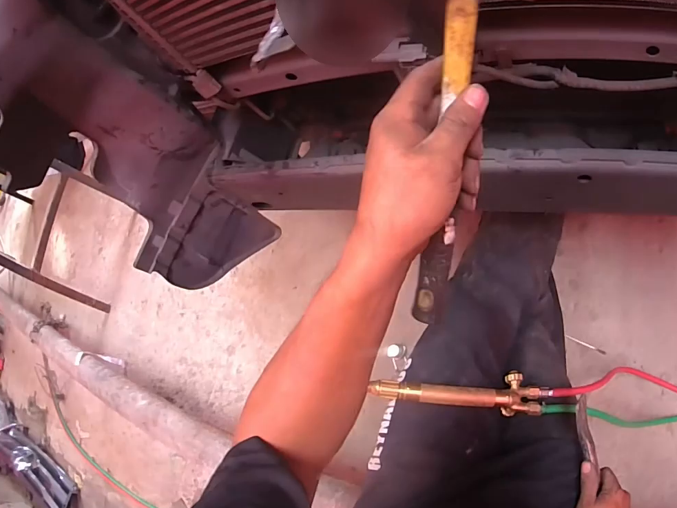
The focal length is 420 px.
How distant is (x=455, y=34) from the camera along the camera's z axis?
24.3 centimetres

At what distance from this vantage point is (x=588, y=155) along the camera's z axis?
348 mm

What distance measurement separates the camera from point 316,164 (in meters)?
0.500

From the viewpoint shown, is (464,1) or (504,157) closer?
(464,1)

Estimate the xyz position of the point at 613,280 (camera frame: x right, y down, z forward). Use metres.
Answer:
(0.603, 0.060, 0.785)

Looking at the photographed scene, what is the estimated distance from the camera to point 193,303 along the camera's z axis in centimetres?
138.1

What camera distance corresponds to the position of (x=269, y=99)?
648 mm

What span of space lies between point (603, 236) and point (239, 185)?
0.792m

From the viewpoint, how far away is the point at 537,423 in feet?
1.684

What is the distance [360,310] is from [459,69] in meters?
0.176

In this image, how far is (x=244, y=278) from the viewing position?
51.01 inches

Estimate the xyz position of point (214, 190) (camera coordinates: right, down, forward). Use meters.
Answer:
(-0.180, -0.090, 0.585)

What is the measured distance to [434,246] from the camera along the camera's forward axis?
0.312 meters

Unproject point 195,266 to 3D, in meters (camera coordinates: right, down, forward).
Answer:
(-0.210, 0.019, 0.591)

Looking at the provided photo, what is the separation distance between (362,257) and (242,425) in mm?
188

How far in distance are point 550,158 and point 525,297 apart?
1.147ft

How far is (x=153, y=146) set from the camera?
0.509m

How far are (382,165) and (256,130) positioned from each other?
1.629 feet

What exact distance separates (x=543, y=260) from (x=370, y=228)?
0.566 meters
